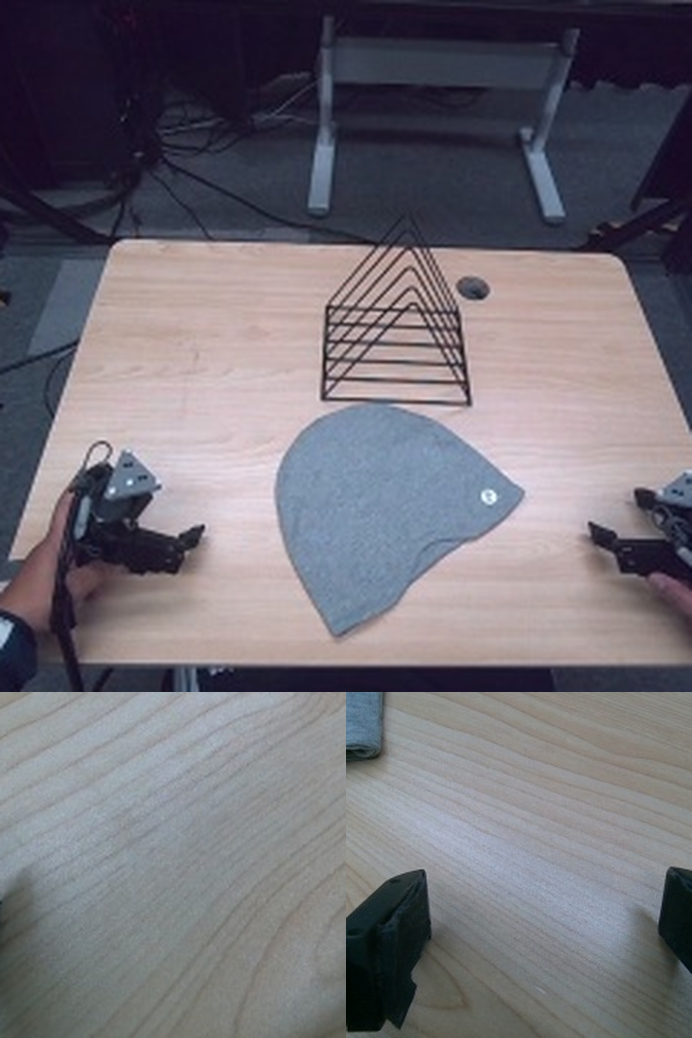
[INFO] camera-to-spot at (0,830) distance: 10.4 cm
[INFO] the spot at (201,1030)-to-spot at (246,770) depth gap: 2.0 cm
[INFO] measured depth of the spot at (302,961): 9.5 cm
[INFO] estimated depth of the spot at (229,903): 9.9 cm
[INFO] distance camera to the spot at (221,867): 10.2 cm
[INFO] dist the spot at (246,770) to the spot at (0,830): 6.2 cm
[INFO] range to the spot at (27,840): 10.3 cm
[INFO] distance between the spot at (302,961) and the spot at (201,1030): 2.6 cm
